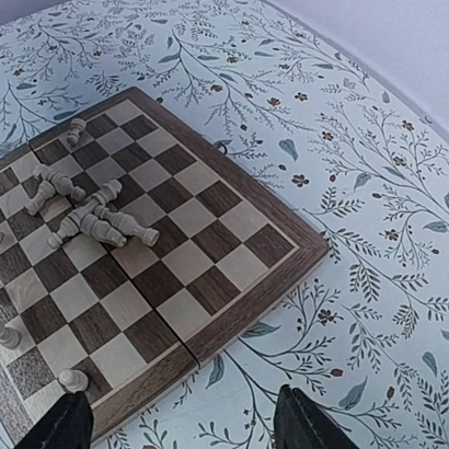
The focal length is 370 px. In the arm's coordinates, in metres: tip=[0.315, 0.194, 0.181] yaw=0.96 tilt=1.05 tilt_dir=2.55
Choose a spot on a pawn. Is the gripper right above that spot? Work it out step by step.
Pawn: pixel (76, 380)
Going straight down, the gripper lands at: (189, 432)
Error right in the picture ~ -0.074 m
Error up in the picture ~ 0.031 m
Picture right, in the arm's axes = (cos(yaw), sin(yaw)) = (cos(0.96), sin(0.96)) = (0.574, 0.819)
Picture up, in the arm's axes = (-sin(yaw), cos(yaw)) = (-0.819, 0.574)
Move = error right * picture right + error up * picture up = -0.074 * (0.574, 0.819) + 0.031 * (-0.819, 0.574) = (-0.068, -0.043) m
Target = tip + move = (0.315, 0.194) + (-0.068, -0.043) = (0.247, 0.151) m
Length of the move = sqrt((-0.068)**2 + (-0.043)**2) = 0.080 m
Lined up (within 0.02 m)? 0.080 >= 0.02, so no
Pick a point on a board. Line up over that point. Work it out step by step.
Board: pixel (134, 314)
Going straight down, the gripper lands at: (189, 432)
Error right in the picture ~ -0.038 m
Error up in the picture ~ 0.083 m
Picture right, in the arm's axes = (cos(yaw), sin(yaw)) = (cos(0.96), sin(0.96)) = (0.574, 0.819)
Picture up, in the arm's axes = (-sin(yaw), cos(yaw)) = (-0.819, 0.574)
Move = error right * picture right + error up * picture up = -0.038 * (0.574, 0.819) + 0.083 * (-0.819, 0.574) = (-0.090, 0.017) m
Target = tip + move = (0.315, 0.194) + (-0.090, 0.017) = (0.225, 0.211) m
Length of the move = sqrt((-0.090)**2 + 0.017**2) = 0.092 m
Lined up already (within 0.02 m)? 0.092 >= 0.02, so no
